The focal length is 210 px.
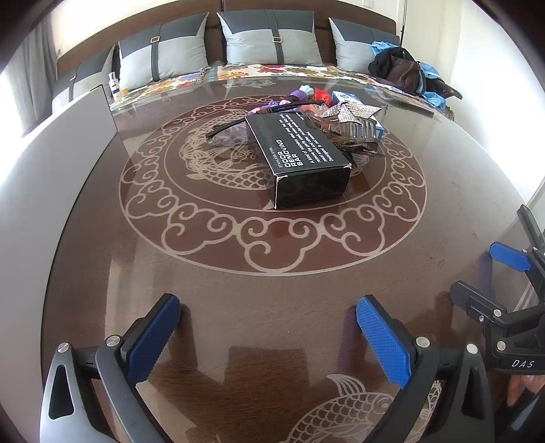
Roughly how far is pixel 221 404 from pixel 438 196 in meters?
0.27

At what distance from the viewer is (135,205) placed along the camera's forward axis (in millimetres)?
159

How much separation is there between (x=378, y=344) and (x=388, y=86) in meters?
1.28

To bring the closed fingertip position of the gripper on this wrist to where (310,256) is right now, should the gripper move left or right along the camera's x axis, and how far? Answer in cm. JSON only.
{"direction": "right", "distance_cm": 2.8}

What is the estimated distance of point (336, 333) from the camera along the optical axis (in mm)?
104

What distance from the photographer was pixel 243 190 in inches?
6.52

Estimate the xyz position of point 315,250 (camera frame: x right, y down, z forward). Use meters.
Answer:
(0.031, 0.009, 0.134)

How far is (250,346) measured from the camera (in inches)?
3.96

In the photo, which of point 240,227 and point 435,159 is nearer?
point 240,227

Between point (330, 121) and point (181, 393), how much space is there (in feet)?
0.77

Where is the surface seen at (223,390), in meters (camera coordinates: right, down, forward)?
(-0.023, 0.079, 0.086)

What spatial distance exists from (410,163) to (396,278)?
0.17 meters

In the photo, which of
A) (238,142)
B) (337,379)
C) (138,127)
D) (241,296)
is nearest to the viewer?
(337,379)

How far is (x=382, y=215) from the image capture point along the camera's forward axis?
0.502 ft

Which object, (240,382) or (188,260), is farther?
(188,260)

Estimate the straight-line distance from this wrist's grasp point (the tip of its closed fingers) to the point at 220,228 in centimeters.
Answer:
5.3

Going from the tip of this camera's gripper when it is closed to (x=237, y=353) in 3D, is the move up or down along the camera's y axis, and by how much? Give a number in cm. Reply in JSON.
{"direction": "down", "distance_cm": 2.7}

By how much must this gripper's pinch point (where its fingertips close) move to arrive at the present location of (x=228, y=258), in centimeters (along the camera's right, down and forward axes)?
(-2.4, -2.1, 0.0)

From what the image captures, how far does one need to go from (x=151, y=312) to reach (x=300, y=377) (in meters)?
0.08

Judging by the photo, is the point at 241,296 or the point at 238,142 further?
the point at 238,142

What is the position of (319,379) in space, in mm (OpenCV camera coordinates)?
(27, 74, 89)

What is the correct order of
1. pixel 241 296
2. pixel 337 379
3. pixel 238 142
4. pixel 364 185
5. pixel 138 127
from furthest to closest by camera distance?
pixel 138 127, pixel 238 142, pixel 364 185, pixel 241 296, pixel 337 379

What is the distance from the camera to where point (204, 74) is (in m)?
0.72

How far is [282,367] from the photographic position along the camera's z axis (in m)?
0.09

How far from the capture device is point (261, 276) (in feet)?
0.41

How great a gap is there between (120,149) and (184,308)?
0.26 m

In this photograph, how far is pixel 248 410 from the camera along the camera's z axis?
80mm
